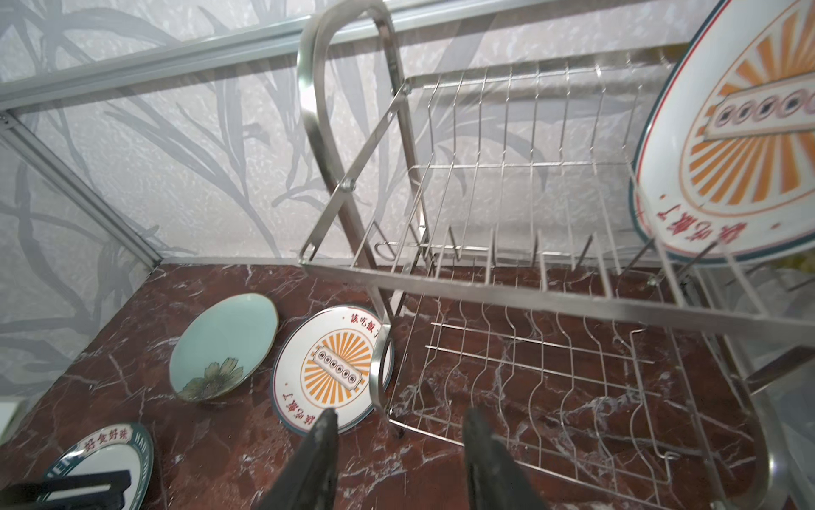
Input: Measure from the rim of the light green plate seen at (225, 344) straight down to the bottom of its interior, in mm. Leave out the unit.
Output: 14
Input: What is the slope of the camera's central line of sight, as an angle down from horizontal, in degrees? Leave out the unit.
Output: 45
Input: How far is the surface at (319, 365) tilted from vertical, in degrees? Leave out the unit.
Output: 88
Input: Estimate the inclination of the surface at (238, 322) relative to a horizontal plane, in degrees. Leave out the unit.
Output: 10
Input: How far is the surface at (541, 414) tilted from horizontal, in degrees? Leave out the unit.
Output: 0
